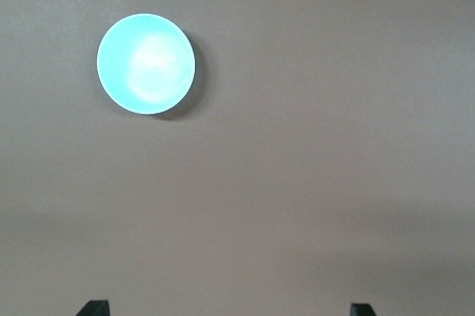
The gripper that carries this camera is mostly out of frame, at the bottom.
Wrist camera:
- offset from gripper axis to the blue bowl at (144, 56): left by 136 mm, up by 156 mm
- TCP to the blue bowl along tool axis: 387 mm
